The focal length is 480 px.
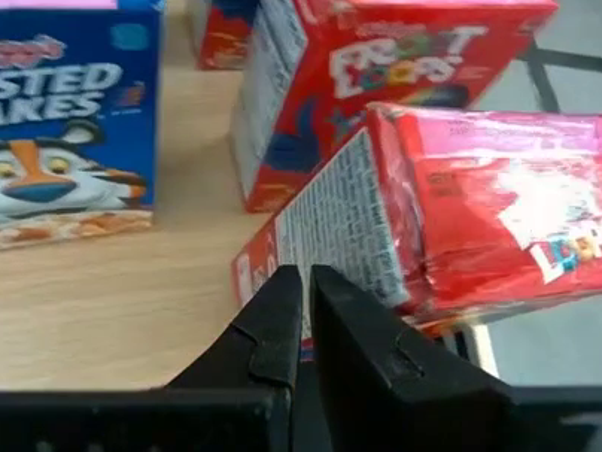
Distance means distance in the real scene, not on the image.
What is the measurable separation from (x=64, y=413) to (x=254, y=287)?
14.4 cm

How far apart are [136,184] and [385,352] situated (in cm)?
12.0

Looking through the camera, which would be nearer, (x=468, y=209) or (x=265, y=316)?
(x=265, y=316)

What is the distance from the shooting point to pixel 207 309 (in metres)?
0.198

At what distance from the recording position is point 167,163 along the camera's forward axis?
8.47 inches

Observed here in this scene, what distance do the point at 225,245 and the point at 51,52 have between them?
4.78 inches

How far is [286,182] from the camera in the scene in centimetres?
19.7

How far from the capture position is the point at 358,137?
0.105 meters

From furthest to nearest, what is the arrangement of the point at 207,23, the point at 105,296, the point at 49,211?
the point at 207,23, the point at 105,296, the point at 49,211

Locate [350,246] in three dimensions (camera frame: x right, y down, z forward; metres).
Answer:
(0.011, 0.004, 0.106)

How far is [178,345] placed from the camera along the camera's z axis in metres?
0.189

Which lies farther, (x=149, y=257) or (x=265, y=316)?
(x=149, y=257)

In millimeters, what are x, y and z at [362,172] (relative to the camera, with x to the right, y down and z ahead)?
(13, -11, 103)

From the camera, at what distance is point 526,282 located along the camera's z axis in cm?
9.7

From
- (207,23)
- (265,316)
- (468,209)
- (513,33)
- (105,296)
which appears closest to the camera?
(265,316)

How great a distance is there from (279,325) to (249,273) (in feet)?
0.354

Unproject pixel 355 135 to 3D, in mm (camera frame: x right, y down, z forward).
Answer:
(12, -20, 106)

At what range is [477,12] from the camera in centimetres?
12.8

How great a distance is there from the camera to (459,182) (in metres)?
0.100

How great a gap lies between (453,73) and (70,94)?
0.113m

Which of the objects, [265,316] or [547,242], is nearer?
[265,316]

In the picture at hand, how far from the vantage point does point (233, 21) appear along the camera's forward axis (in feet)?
0.690

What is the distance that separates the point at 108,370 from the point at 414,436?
0.508 ft
